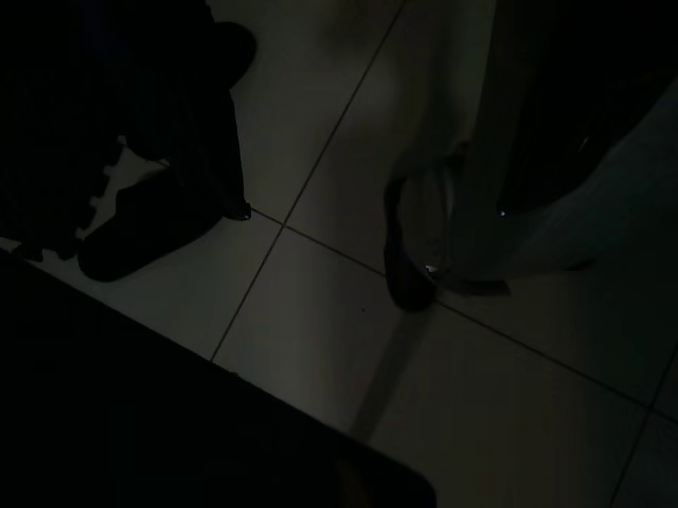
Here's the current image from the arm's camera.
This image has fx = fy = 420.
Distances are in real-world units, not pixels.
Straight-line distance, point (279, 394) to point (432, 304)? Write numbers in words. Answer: Twenty-five centimetres
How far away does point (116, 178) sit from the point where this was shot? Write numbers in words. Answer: Sixty-seven centimetres
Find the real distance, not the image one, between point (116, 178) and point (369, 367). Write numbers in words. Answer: Fifty centimetres
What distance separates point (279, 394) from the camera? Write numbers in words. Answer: Fifty-nine centimetres
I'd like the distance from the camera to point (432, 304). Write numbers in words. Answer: Fifty-nine centimetres
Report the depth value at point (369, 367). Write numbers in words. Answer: Fifty-nine centimetres
